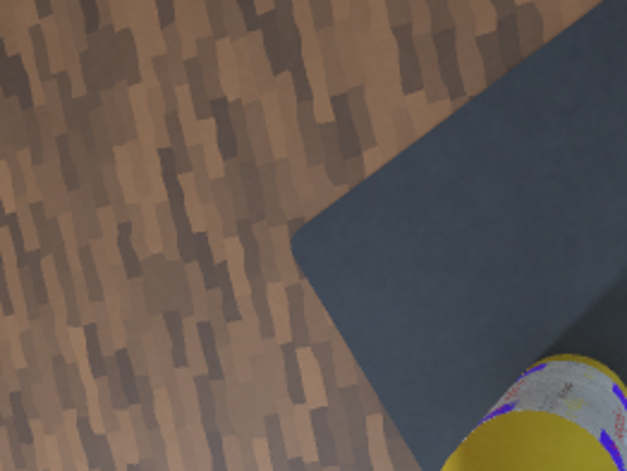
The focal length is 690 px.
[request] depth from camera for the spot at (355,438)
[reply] Its depth is about 32.3 cm.
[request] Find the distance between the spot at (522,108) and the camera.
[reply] 28.2 cm or so.
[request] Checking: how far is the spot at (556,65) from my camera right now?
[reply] Maybe 27.6 cm.
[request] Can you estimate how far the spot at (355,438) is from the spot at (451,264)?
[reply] Looks like 9.7 cm.
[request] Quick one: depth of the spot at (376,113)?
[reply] The depth is 31.6 cm.
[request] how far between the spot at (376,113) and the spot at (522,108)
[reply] Somewhere around 6.7 cm.
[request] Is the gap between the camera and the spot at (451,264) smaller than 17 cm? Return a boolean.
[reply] false
